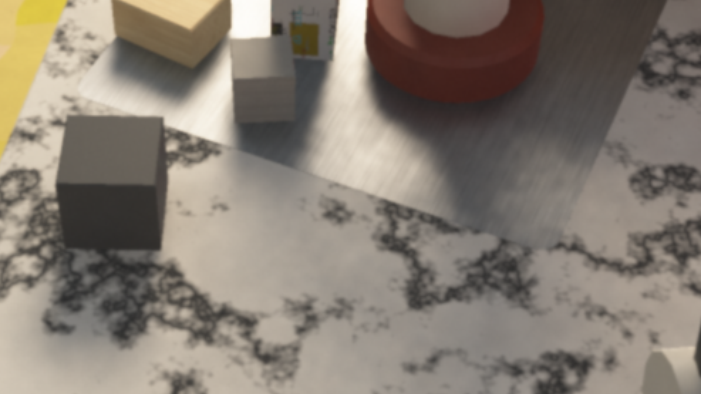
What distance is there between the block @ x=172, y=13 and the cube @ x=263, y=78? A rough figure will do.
8 centimetres.
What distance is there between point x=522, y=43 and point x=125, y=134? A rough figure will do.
24 centimetres.
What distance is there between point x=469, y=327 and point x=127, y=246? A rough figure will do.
18 centimetres.
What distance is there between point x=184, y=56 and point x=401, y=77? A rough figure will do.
13 centimetres.
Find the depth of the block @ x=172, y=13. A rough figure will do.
90 centimetres.
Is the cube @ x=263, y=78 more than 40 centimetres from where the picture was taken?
Yes.
